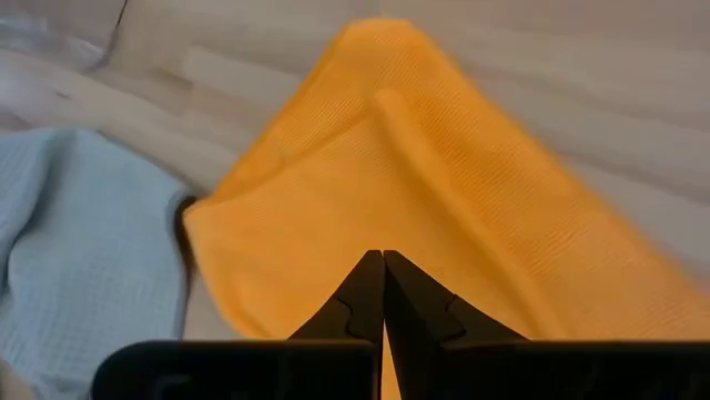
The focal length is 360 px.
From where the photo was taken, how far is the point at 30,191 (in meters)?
0.275

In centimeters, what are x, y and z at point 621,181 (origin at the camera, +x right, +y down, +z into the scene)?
(12.1, -1.0, 15.8)

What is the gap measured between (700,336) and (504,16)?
0.547 feet

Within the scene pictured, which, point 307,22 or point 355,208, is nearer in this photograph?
point 355,208

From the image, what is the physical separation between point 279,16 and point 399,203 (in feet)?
0.474

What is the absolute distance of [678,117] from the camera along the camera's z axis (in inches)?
5.98

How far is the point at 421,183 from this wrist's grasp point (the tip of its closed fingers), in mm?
83

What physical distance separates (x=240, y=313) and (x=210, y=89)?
15.0 cm

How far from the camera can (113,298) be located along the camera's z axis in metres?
0.253

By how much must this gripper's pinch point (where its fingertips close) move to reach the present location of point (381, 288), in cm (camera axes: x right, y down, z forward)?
(-0.4, 0.0, -3.1)

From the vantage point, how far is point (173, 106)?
254 millimetres

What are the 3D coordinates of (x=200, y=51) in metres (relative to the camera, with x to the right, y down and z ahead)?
(-0.105, -0.106, 0.248)

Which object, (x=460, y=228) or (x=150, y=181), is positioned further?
(x=150, y=181)

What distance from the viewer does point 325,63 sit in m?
0.203

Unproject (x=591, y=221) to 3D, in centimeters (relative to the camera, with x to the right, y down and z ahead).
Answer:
(10.8, 0.8, 15.9)

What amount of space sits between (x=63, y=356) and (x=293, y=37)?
27.3 cm

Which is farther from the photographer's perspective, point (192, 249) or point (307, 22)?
point (192, 249)

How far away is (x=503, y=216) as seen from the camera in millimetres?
168

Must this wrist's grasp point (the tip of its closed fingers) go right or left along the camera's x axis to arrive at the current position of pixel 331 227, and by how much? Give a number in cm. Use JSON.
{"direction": "left", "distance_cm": 2.2}

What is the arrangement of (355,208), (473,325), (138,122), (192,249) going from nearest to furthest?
(473,325), (355,208), (192,249), (138,122)

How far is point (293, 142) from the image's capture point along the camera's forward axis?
0.685 feet

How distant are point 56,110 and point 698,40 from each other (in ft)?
1.397

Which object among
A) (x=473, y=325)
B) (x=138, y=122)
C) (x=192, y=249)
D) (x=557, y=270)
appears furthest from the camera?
(x=138, y=122)

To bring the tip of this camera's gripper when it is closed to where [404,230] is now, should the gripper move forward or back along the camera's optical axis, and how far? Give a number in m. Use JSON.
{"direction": "forward", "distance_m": 0.077}

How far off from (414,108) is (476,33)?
4.9cm

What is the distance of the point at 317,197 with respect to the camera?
0.202 m

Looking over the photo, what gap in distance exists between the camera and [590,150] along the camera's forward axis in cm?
16.3
